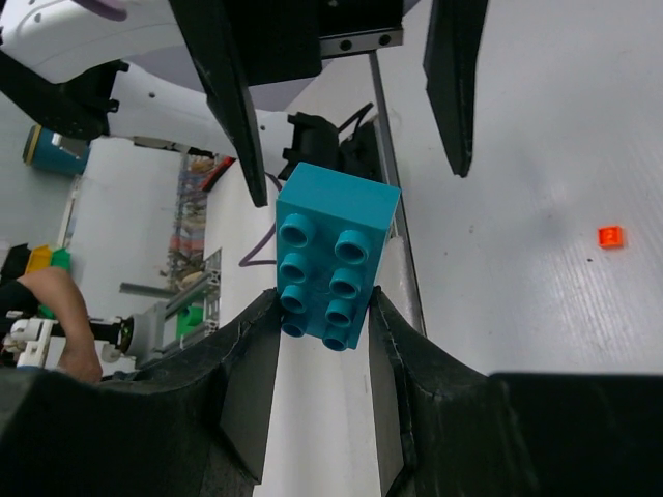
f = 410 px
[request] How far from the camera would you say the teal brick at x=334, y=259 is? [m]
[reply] 0.118 metres
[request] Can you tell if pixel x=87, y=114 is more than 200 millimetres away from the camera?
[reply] Yes
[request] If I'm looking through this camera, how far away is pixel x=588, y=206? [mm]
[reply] 362 millimetres
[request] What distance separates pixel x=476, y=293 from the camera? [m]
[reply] 0.427 metres
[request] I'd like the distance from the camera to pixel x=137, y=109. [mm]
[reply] 422 millimetres
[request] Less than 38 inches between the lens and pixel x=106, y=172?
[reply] No
